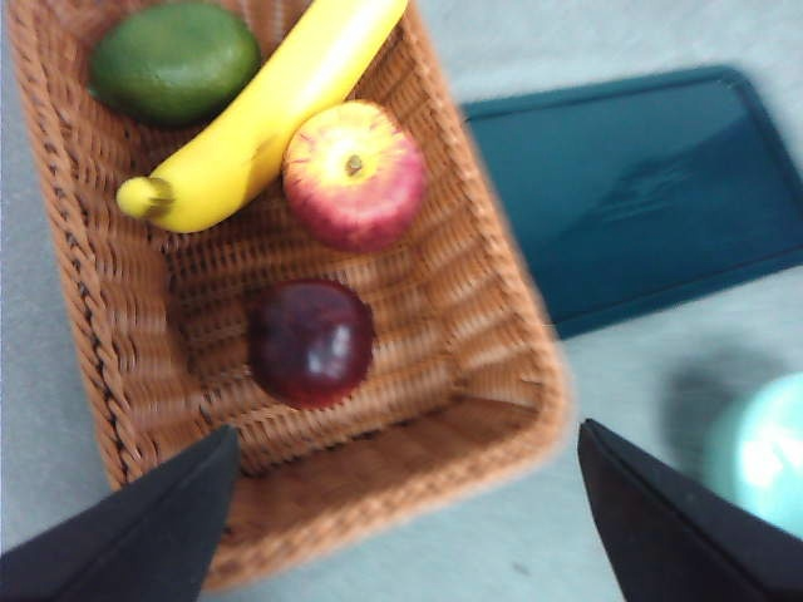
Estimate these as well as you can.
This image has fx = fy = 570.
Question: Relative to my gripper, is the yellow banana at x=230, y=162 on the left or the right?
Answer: Left.

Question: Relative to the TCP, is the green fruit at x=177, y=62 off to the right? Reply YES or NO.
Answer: NO.

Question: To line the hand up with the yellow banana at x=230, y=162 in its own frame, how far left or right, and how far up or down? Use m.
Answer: Left 0.086 meters; up 0.038 meters.

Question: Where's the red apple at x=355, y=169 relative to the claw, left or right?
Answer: Left.

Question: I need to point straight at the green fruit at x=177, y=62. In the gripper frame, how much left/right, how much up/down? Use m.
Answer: Left 0.114 meters; up 0.083 meters.

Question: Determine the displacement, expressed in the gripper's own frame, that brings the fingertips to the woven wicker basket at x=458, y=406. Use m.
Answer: Right 0.024 meters; down 0.086 meters; forward 0.157 meters.

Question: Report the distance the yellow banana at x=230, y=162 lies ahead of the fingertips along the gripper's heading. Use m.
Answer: 0.171 meters.

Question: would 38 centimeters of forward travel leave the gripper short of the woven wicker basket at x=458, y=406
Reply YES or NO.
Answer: NO.

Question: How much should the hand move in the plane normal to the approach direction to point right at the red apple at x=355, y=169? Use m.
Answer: Left 0.027 meters; up 0.036 meters.

